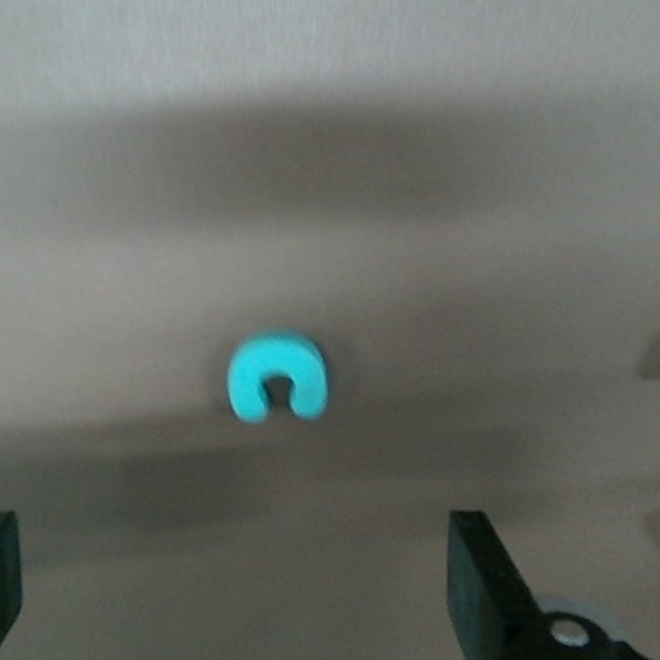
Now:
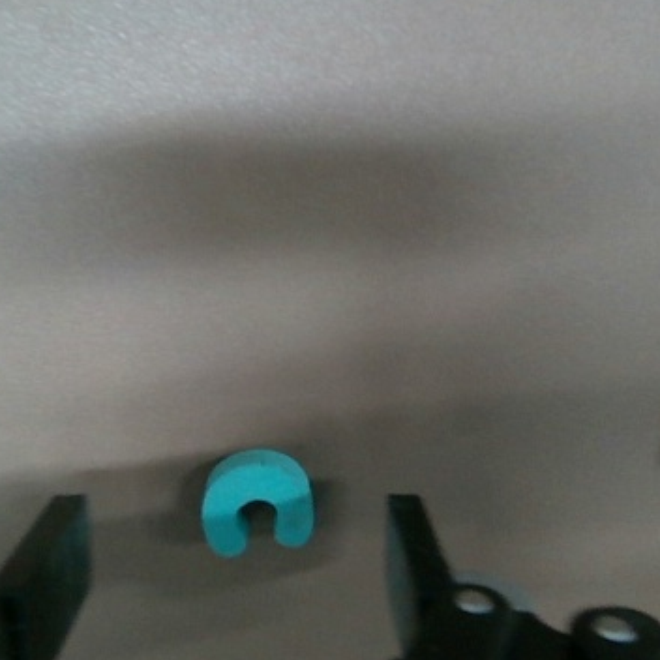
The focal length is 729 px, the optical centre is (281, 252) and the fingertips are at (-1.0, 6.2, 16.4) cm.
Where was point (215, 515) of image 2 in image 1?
[240, 386]
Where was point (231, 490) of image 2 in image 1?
[254, 363]
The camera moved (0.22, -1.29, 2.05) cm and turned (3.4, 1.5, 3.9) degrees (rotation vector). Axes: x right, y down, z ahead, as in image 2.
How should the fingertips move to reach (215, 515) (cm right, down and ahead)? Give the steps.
Match in image 1: (240, 386)
Lens distortion: small
Without the rotation = (240, 386) rotated by (-3.4, -1.5, -3.9) degrees = (231, 435)
Disparity in y = 435 − 515 = -80 px
Pixels from centre = 435 − 252 = 183 px
Depth = (focal length × move down − pixels from centre × move ahead) ÷ disparity = (729 × (-1.29) − 183 × 2.05) ÷ (-80) = (-940.41 − 375.15) ÷ (-80) = -1315.56 ÷ (-80) = 16.4 cm
Right of the camera = (x − centre x) × depth ÷ focal length = (215 − 281) × 16.4 ÷ 729 = -1.5 cm
Down from the camera = (y − centre y) × depth ÷ focal length = (515 − 252) × 16.4 ÷ 729 = 5.9 cm
Offset = (right, down, depth) − fingertips = (-1.5, 5.9, 16.4) − (-1.0, 6.2, 16.4) = (-0.5, -0.3, 0.0) cm
Would closing now pinch that exact spot? yes
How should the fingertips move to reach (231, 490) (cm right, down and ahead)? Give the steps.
Match in image 1: (254, 363)
Lens distortion: small
Without the rotation = (254, 363) rotated by (-3.4, -1.5, -3.9) degrees = (244, 410)
Disparity in y = 410 − 490 = -80 px
Pixels from centre = 410 − 252 = 158 px
Depth = (focal length × move down − pixels from centre × move ahead) ÷ disparity = (729 × (-1.29) − 158 × 2.05) ÷ (-80) = (-940.41 − 323.9) ÷ (-80) = -1264.31 ÷ (-80) = 15.8 cm
Right of the camera = (x − centre x) × depth ÷ focal length = (231 − 281) × 15.8 ÷ 729 = -1.1 cm
Down from the camera = (y − centre y) × depth ÷ focal length = (490 − 252) × 15.8 ÷ 729 = 5.2 cm
Offset = (right, down, depth) − fingertips = (-1.1, 5.2, 15.8) − (-1.0, 6.2, 16.4) = (-0.1, -1.0, -0.6) cm
Would closing now pinch that exact spot? maybe
